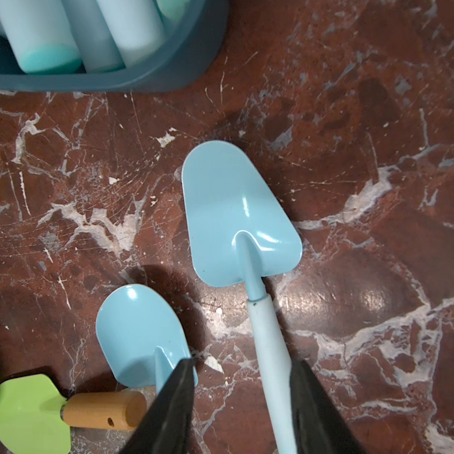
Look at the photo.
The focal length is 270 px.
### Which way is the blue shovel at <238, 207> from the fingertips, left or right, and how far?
Left 0.3 cm

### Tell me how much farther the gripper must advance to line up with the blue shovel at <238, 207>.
9.3 cm

